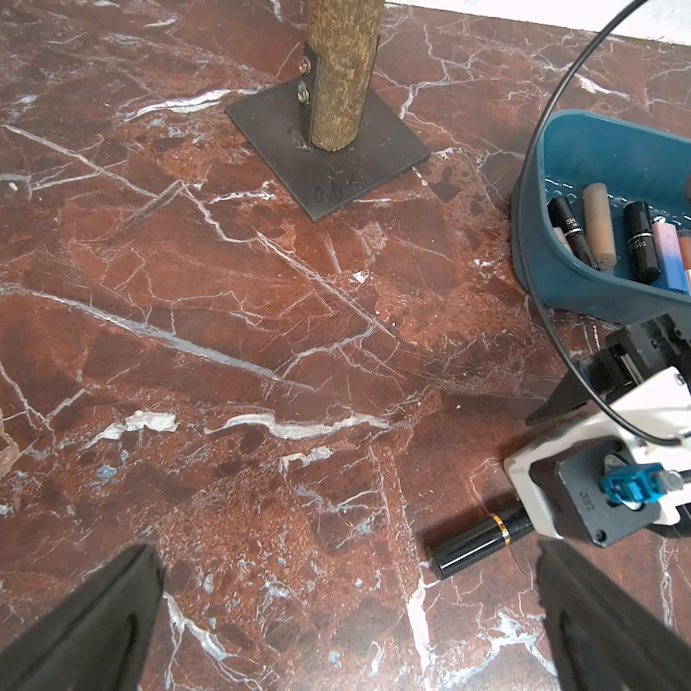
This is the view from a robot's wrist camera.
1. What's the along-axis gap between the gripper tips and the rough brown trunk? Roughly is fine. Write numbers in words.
Twenty-seven centimetres.
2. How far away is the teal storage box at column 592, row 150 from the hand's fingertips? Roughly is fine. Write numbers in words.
Forty-one centimetres.
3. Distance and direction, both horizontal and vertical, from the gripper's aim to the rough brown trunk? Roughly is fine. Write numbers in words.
Zero centimetres to the left, fifteen centimetres up.
